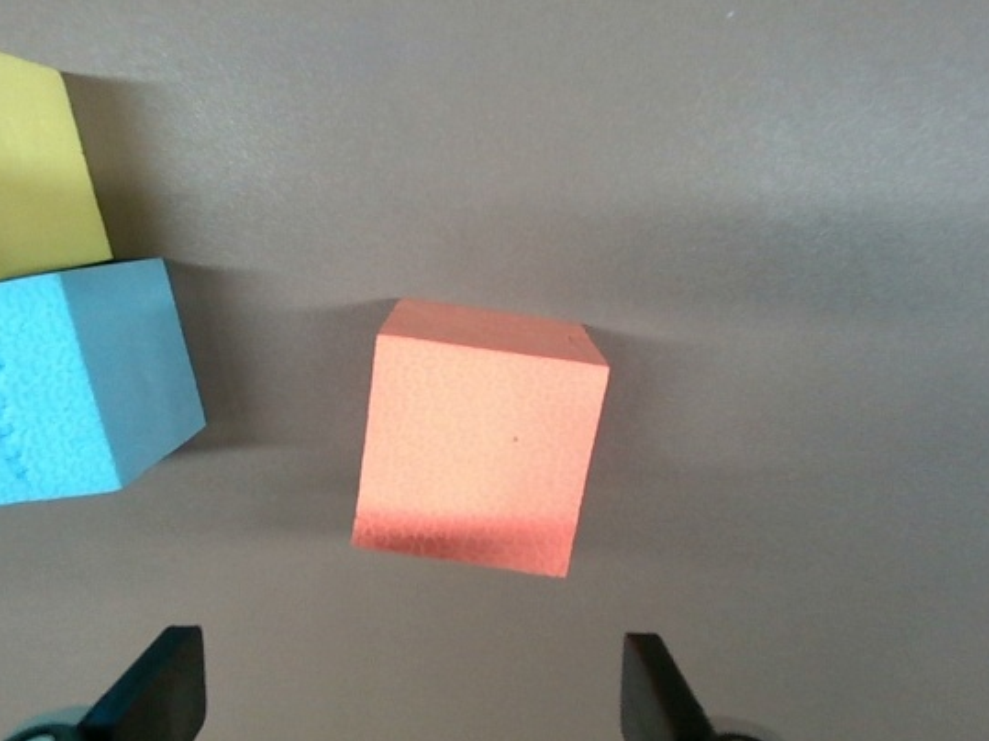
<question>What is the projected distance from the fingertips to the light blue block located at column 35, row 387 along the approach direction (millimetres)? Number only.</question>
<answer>26</answer>
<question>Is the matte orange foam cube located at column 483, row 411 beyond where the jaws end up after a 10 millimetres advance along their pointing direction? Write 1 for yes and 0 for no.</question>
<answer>1</answer>
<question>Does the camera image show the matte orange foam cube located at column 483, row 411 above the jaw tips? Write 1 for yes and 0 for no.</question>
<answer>1</answer>
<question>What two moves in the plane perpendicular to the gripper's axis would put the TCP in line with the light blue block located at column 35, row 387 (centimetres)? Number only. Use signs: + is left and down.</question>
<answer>10.1, -6.3</answer>
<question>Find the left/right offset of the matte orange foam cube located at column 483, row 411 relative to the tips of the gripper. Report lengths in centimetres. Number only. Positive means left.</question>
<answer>-1.7</answer>
